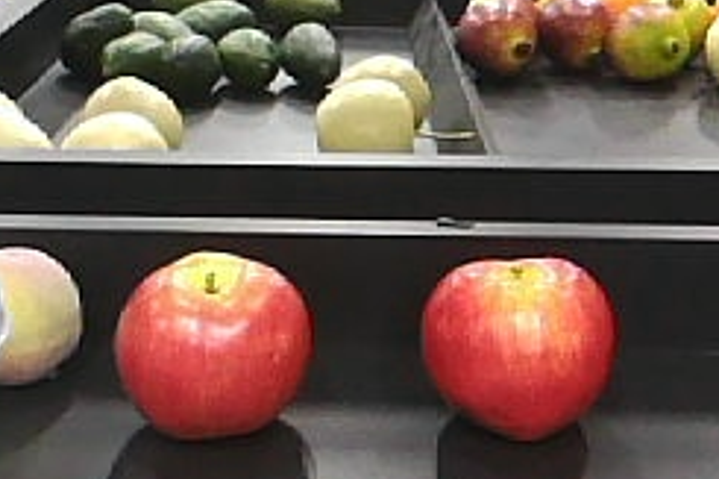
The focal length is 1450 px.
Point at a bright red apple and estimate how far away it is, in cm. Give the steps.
Position in the image: (497, 45)
Edge pixels: (456, 33), (535, 33)
Apparent size = 535 − 456 = 79 px
Real size ≈ 7.5 cm
Depth = focal length × real size ÷ apparent size = 1450 × 7.5 ÷ 79 = 137.7 cm
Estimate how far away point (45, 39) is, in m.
1.38
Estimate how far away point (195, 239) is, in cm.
82.0
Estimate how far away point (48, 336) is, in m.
0.78
